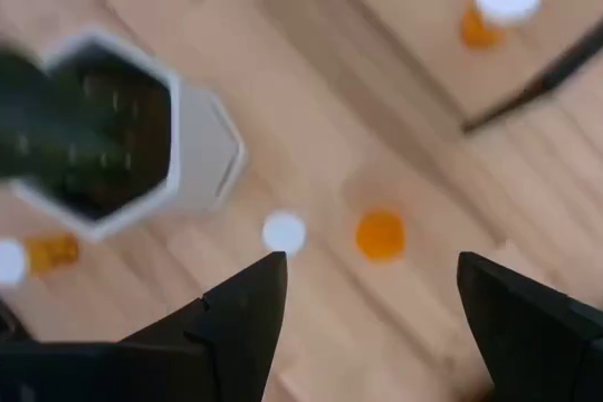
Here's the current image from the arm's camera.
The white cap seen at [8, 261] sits 40 cm from the gripper's fingertips.
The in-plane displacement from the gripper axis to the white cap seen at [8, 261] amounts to 33 cm left and 12 cm down.
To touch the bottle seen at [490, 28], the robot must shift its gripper 10 cm right, 8 cm up and 20 cm forward.
